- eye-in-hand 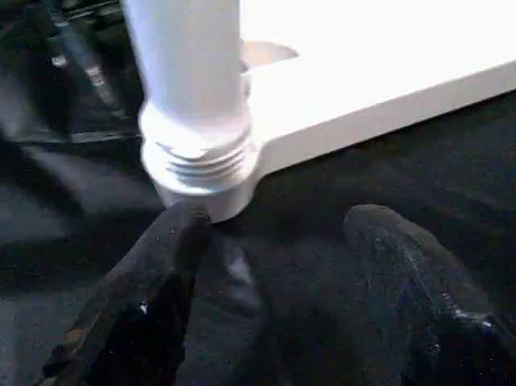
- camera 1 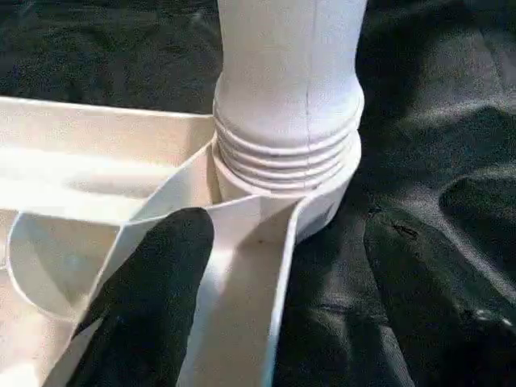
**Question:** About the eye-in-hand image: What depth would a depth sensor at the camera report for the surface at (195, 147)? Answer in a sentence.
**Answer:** The camera is 12.3 cm from the surface at (195, 147).

